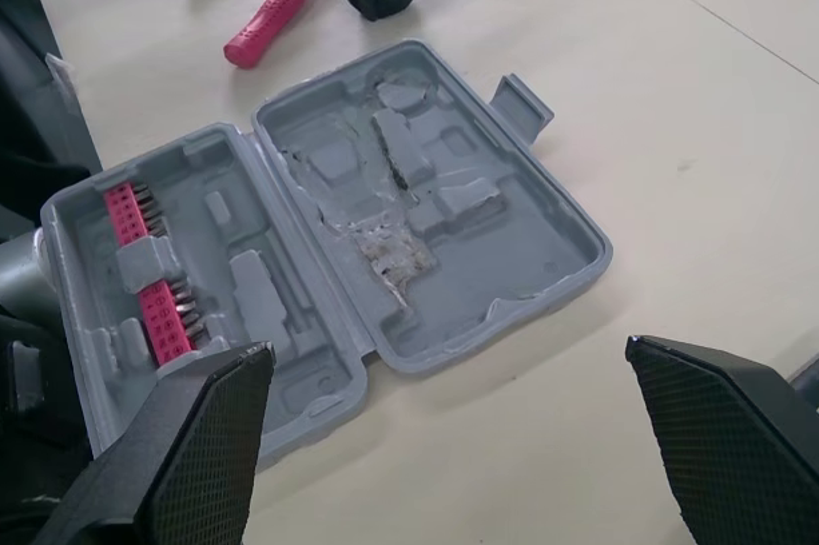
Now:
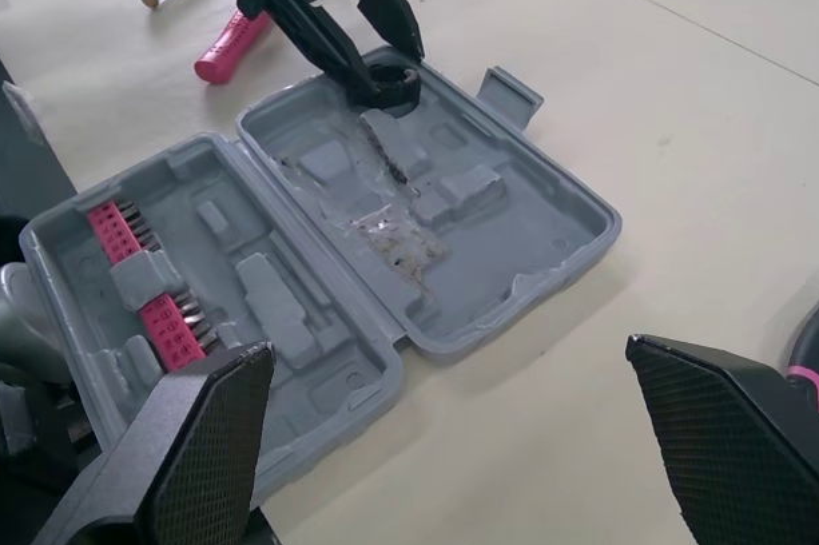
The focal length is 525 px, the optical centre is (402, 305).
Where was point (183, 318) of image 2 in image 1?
[175, 306]
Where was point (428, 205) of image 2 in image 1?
[422, 215]
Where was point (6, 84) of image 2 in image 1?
[49, 56]
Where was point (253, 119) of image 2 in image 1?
[269, 111]
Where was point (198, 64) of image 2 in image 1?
[227, 48]
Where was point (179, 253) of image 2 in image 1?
[183, 239]
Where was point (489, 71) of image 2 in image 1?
[504, 79]
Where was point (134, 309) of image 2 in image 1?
[132, 292]
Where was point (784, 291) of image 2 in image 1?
[780, 343]
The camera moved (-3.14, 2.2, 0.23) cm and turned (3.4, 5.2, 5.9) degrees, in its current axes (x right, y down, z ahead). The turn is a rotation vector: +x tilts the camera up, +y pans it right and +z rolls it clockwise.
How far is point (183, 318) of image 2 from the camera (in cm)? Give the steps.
Match in image 1: (175, 306)
Lens distortion: small
Corrected for the turn = (175, 306) rotated by (-3.4, -5.2, -5.9) degrees = (118, 365)
Parallax in x = 118 - 183 = -65 px
Pixels from centre = 118 - 402 = -284 px
Depth = (focal length * move right - pixels from centre * move ahead) / parallax = (525 * (-3.14) - (-284) * 0.23) / (-65) = (-1648.5 - (-65.32)) / (-65) = -1583.18 / (-65) = 24.4 cm
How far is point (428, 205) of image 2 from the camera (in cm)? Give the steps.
Match in image 1: (422, 215)
Lens distortion: small
Corrected for the turn = (422, 215) rotated by (-3.4, -5.2, -5.9) degrees = (367, 248)
Parallax in x = 367 - 428 = -61 px
Pixels from centre = 367 - 402 = -35 px
Depth = (focal length * move right - pixels from centre * move ahead) / parallax = (525 * (-3.14) - (-35) * 0.23) / (-61) = (-1648.5 - (-8.05)) / (-61) = -1640.45 / (-61) = 26.9 cm
